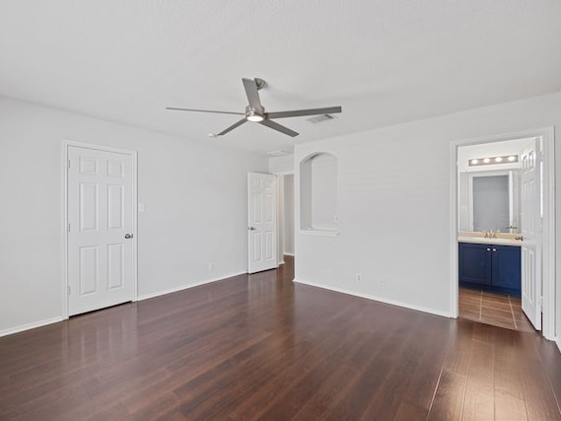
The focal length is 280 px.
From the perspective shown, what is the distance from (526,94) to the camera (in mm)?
2971

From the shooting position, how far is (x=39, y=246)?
10.1 feet

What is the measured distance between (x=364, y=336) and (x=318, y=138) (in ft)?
10.1

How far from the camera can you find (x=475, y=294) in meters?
4.50

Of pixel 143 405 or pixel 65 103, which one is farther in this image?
pixel 65 103

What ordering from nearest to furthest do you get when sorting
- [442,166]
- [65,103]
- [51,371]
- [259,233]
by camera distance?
[51,371] < [65,103] < [442,166] < [259,233]

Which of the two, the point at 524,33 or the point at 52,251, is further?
the point at 52,251

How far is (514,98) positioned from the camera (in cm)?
307

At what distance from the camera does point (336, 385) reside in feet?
7.11

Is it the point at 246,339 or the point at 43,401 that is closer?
the point at 43,401

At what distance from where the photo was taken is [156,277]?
4220 millimetres

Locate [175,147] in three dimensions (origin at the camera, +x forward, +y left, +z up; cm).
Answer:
(446, 173, 104)

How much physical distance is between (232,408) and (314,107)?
9.69ft

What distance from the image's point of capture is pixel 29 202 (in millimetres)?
3007

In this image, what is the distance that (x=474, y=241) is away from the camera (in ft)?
15.4

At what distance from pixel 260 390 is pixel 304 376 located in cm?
39

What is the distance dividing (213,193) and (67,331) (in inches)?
115

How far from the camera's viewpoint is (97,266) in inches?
141

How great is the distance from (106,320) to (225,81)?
3102 millimetres

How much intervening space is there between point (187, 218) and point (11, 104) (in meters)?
2.59

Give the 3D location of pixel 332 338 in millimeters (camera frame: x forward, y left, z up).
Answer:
(2920, -540, -1343)

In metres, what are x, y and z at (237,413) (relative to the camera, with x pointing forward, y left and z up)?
(1.83, 0.29, -1.36)

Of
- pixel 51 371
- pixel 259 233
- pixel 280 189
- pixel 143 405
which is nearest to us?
pixel 143 405
